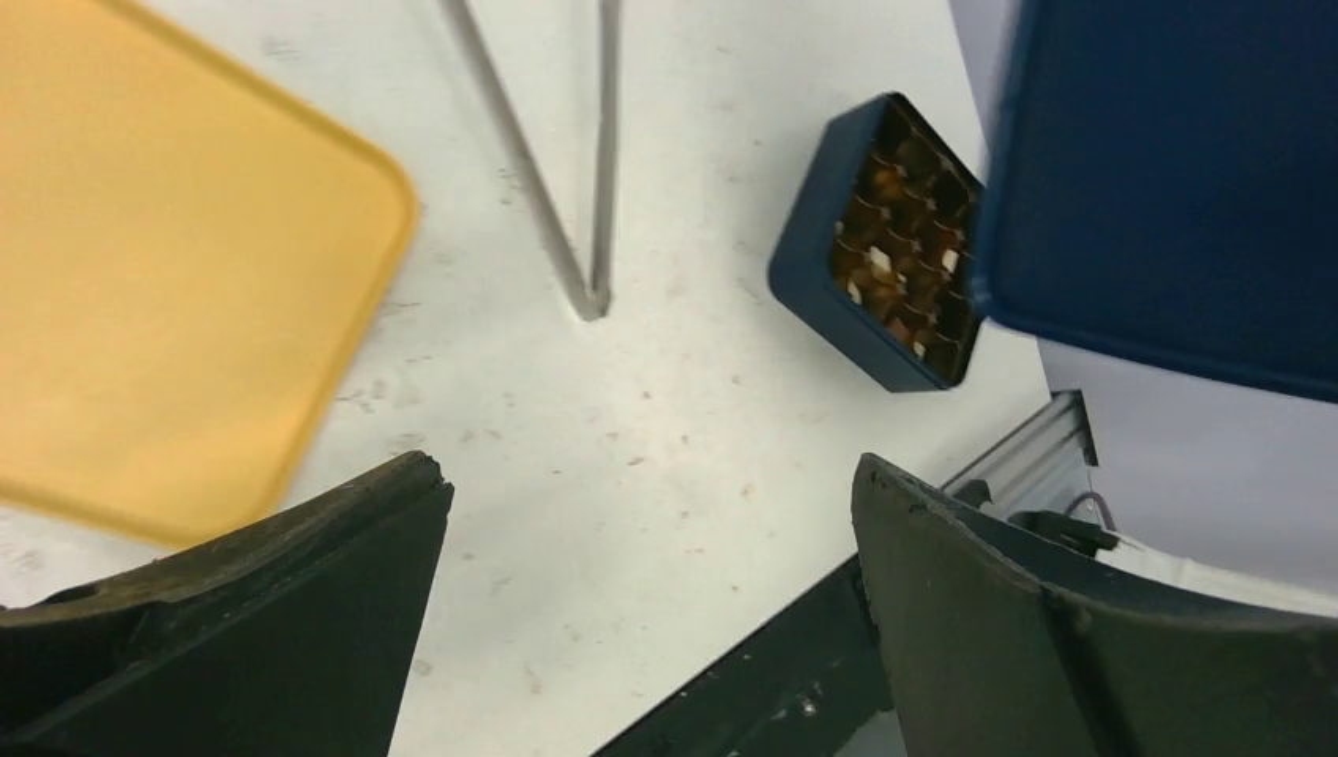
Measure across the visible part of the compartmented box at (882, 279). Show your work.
True size ~ 19.8 cm
Edges: (850, 358), (941, 139)
Apparent size = sqrt((941 - 850)**2 + (358 - 139)**2) = 237 px
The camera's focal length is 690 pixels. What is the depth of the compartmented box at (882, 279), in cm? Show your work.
Depth = focal length * true size / apparent size = 690 * 19.8 / 237 = 57.6 cm
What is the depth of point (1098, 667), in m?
0.061
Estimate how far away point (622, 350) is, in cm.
45.4
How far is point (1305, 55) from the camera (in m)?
0.243
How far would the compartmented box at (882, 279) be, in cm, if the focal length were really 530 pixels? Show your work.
Depth = focal length * true size / apparent size = 530 * 19.8 / 237 = 44.3 cm
